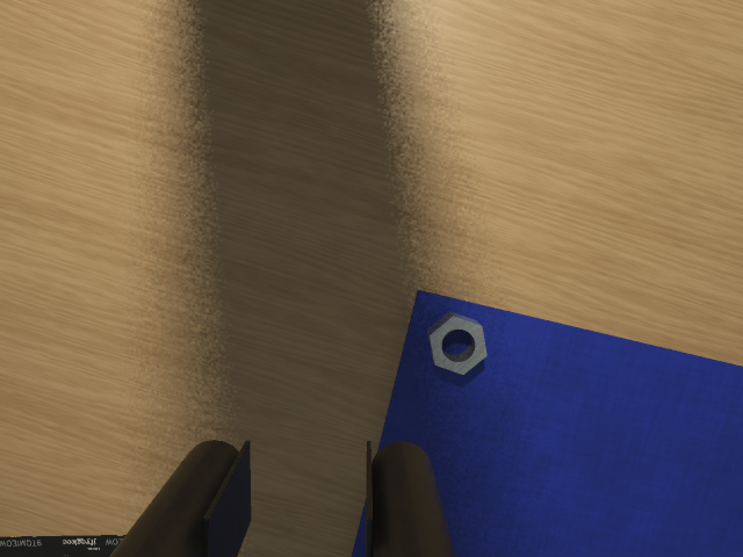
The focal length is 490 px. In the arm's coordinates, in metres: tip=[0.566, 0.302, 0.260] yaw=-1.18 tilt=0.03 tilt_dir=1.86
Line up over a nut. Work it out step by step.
Nut: at (468, 354)
Going straight down, the gripper lands at: (353, 316)
Error right in the picture ≈ 0.058 m
Error up in the picture ≈ -0.016 m
Picture right, in the arm's axes = (cos(yaw), sin(yaw)) = (cos(-1.18), sin(-1.18)) = (0.381, -0.925)
Picture up, in the arm's axes = (-sin(yaw), cos(yaw)) = (0.925, 0.381)
Move = error right · picture right + error up · picture up = 0.058 · (0.381, -0.925) + (-0.016) · (0.925, 0.381) = (0.007, -0.060) m
Target = tip + move = (0.566, 0.302) + (0.007, -0.060) = (0.573, 0.242) m
Length of the move = √(0.007² + (-0.060)²) = 0.060 m
Lined up before the move (within 0.02 m)? 0.060 ≥ 0.02, so no
